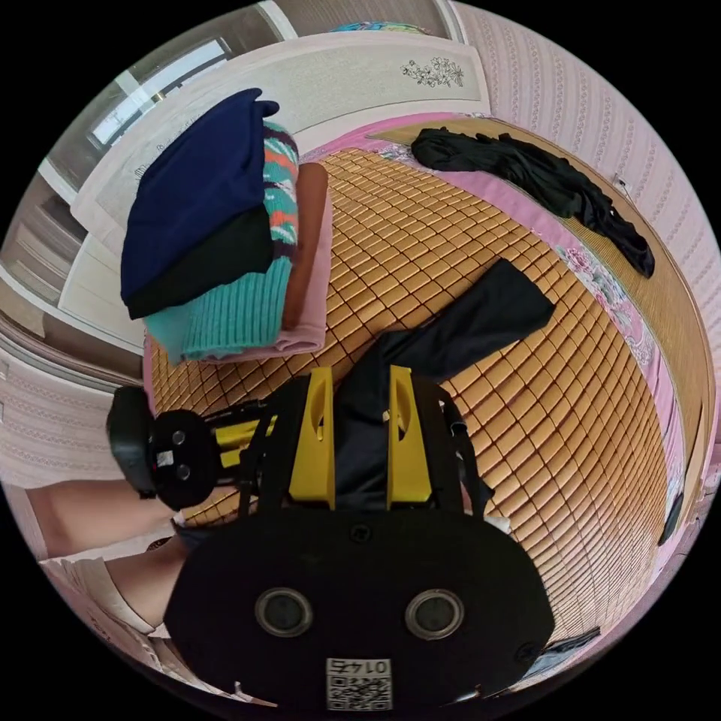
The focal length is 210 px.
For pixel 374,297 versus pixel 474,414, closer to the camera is pixel 474,414.
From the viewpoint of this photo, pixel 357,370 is 10 inches away.
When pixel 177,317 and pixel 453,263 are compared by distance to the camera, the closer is pixel 177,317.
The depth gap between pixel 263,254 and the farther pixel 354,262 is 5 inches.
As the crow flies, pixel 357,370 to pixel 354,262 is 7 inches.
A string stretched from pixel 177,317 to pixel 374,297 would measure 10 inches.
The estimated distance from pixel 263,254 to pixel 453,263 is 10 inches.
